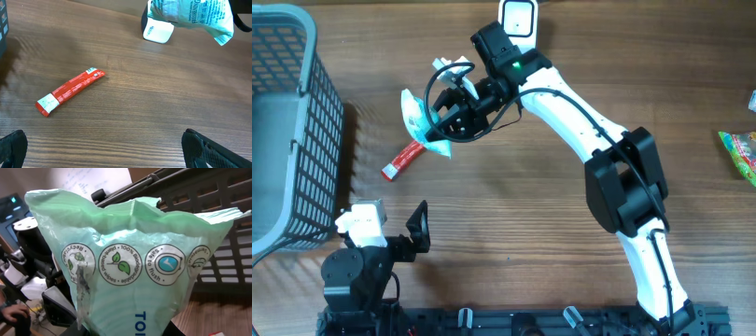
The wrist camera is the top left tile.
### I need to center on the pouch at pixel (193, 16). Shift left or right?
Right.

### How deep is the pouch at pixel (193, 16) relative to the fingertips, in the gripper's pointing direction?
6.4 centimetres.

